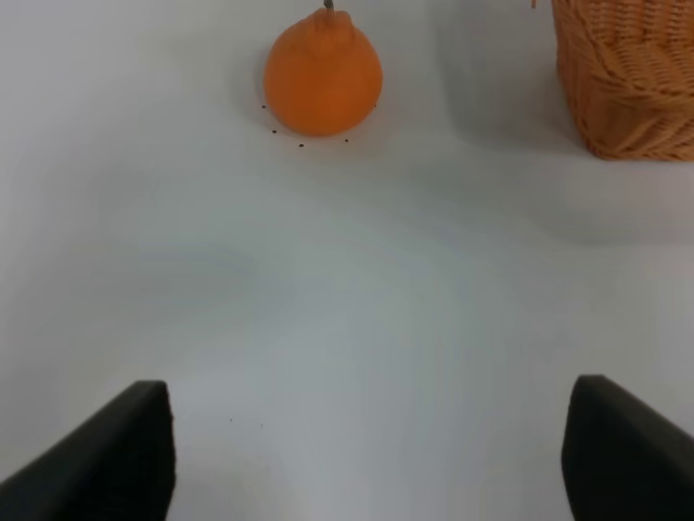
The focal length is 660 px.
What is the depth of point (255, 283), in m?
0.413
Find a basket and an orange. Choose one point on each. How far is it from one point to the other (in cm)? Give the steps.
Basket: at (625, 81), depth: about 39.7 cm
Orange: at (323, 77), depth: about 43.9 cm
Difference in the image plane: about 18.3 cm
Depth difference = 43.9 - 39.7 = 4.2 cm
Total distance = sqrt(difference in the image plane^2 + depth difference^2) = sqrt(18.3^2 + 4.2^2) = 18.8 cm
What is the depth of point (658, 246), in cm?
43.8
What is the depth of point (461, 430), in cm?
36.7
